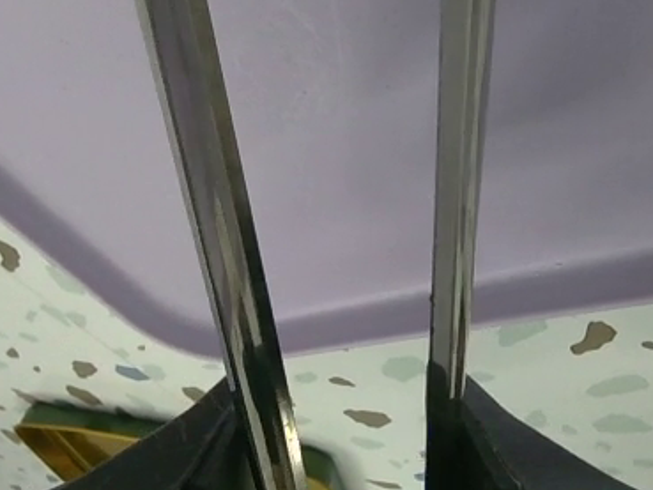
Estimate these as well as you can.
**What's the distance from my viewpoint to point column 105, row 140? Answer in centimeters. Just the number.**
19.5

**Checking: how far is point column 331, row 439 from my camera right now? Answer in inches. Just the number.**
12.3

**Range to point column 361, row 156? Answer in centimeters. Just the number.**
17.5

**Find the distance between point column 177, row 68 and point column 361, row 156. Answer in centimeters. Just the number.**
10.5

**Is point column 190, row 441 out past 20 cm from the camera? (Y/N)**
N

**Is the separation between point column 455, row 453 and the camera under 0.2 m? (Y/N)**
Y

